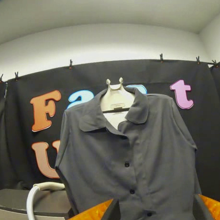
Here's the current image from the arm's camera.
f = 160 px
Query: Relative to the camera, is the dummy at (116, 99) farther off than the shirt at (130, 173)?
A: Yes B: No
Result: A
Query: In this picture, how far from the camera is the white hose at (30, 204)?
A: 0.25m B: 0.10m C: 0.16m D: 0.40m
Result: D
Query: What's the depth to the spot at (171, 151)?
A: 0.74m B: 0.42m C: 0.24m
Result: B
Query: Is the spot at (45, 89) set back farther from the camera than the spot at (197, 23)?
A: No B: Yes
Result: A
